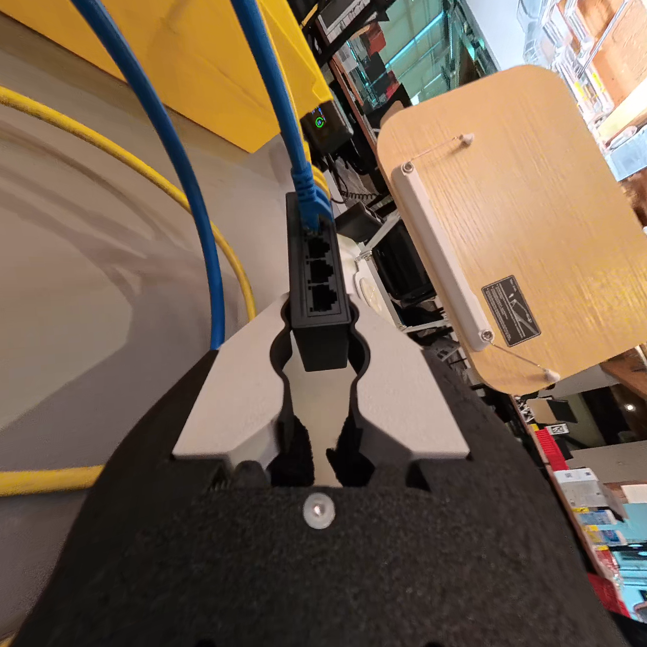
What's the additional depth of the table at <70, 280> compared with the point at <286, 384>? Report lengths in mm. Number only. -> 36
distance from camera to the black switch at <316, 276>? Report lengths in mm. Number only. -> 127
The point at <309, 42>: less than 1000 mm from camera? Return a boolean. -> False
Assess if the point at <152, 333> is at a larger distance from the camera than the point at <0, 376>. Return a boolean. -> True
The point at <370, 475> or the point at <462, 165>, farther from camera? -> point at <462, 165>
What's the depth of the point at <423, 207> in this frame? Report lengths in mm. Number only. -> 276
